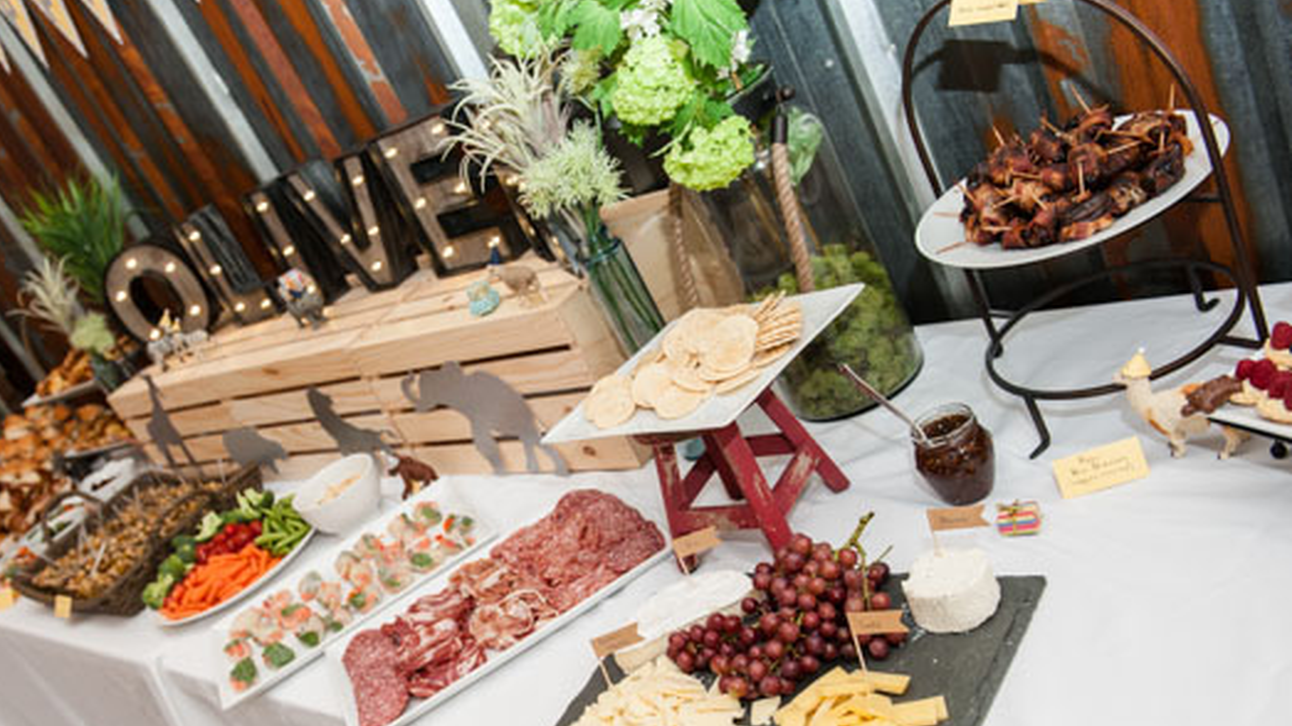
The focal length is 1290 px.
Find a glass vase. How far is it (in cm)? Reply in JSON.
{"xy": [831, 265], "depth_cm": 136.6}
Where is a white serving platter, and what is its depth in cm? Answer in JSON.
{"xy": [480, 670], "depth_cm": 133.2}
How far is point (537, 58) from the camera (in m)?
1.417
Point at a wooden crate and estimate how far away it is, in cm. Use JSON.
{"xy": [381, 364], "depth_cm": 174.2}
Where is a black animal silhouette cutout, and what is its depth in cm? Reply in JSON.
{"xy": [482, 411], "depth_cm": 166.3}
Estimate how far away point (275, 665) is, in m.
1.538
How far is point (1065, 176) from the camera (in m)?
1.115
